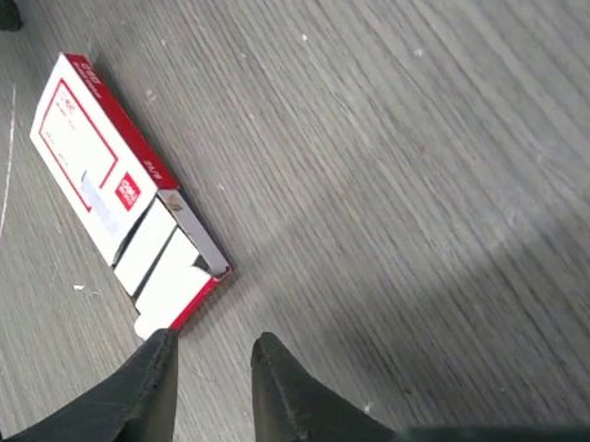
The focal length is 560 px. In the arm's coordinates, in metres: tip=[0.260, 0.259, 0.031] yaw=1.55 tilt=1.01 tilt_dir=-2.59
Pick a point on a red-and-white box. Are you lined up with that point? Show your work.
Red-and-white box: at (163, 255)
Where the gripper would land if lowered vertically: (262, 330)
Gap right in the image ≈ -0.032 m
Gap up in the image ≈ 0.021 m
Image right, in the arm's axes = (cos(yaw), sin(yaw)) = (cos(1.55), sin(1.55)) = (0.021, 1.000)
Image up, in the arm's axes = (-sin(yaw), cos(yaw)) = (-1.000, 0.021)
Move = gap right × image right + gap up × image up = -0.032 × (0.021, 1.000) + 0.021 × (-1.000, 0.021) = (-0.022, -0.032) m
New position = tip + move = (0.260, 0.259) + (-0.022, -0.032) = (0.238, 0.227) m
Distance to move = √((-0.022)² + (-0.032)²) = 0.039 m
Lined up (within 0.02 m)? 0.039 ≥ 0.02, so no
